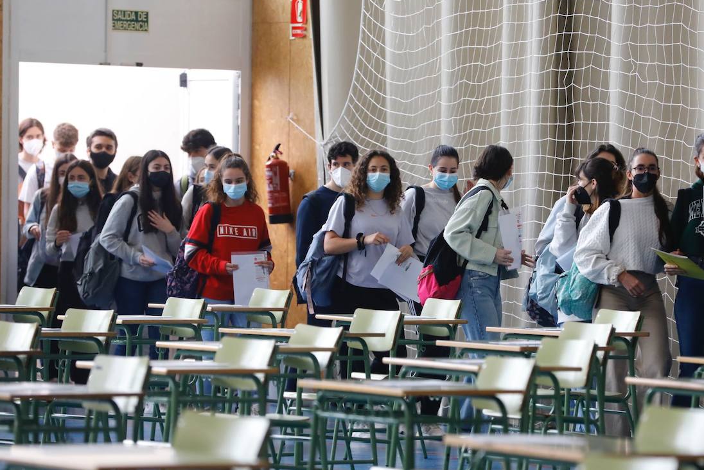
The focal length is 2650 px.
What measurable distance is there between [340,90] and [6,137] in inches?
124

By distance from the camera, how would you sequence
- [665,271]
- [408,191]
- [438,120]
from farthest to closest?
[438,120], [408,191], [665,271]

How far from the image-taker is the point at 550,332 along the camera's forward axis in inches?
577

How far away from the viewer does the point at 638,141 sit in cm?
1824

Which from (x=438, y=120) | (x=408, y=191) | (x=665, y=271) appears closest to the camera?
(x=665, y=271)

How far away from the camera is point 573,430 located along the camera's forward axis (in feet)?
52.1

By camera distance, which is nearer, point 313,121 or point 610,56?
point 610,56

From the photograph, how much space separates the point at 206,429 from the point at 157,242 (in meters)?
12.3

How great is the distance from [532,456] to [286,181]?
1710cm

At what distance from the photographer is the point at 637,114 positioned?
18312 millimetres

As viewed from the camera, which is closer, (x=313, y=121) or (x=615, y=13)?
(x=615, y=13)

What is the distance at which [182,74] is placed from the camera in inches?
1044

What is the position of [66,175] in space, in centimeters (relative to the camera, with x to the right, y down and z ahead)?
(-222, -46, 2067)

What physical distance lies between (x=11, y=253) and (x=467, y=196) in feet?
28.7

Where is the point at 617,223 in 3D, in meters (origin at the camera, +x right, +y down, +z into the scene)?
(1.53, -0.07, 15.24)

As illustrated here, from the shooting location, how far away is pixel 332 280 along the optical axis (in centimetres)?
1739

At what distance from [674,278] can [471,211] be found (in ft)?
8.33

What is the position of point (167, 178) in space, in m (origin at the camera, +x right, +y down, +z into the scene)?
(-1.37, -0.42, 19.67)

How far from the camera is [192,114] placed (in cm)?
2693

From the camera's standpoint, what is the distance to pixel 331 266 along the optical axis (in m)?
17.4

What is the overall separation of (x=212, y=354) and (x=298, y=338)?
3.30ft

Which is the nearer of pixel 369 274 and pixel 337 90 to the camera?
pixel 369 274

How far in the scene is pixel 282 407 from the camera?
44.5 ft
